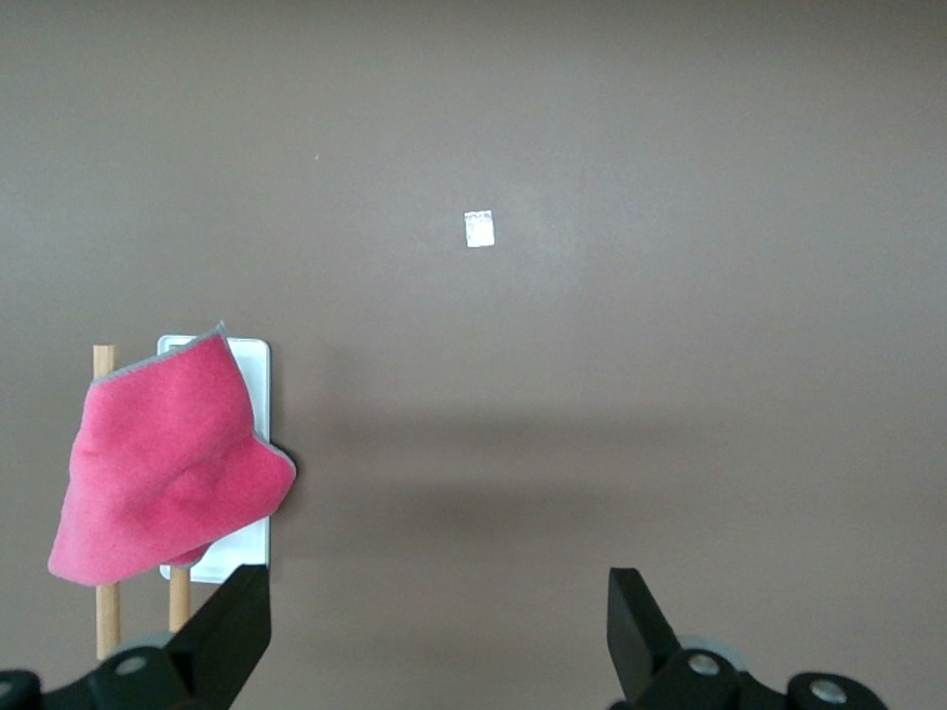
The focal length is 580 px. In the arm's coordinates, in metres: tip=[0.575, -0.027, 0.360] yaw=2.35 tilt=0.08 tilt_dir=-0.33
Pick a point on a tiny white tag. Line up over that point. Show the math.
Tiny white tag: pixel (477, 228)
Spot straight below the gripper: (495, 380)
Error right in the picture: about -0.014 m
Error up in the picture: about 0.136 m
Picture right, in the arm's axes = (cos(yaw), sin(yaw)) = (cos(2.35), sin(2.35)) = (-0.703, 0.711)
Picture up, in the arm's axes = (-sin(yaw), cos(yaw)) = (-0.711, -0.703)
Move = error right * picture right + error up * picture up = -0.014 * (-0.703, 0.711) + 0.136 * (-0.711, -0.703) = (-0.087, -0.106) m
Goal = tip + move = (0.575, -0.027) + (-0.087, -0.106) = (0.488, -0.133) m
Length of the move = sqrt((-0.087)^2 + (-0.106)^2) = 0.137 m
Lined up before moving (within 0.02 m)? 0.137 >= 0.02, so no
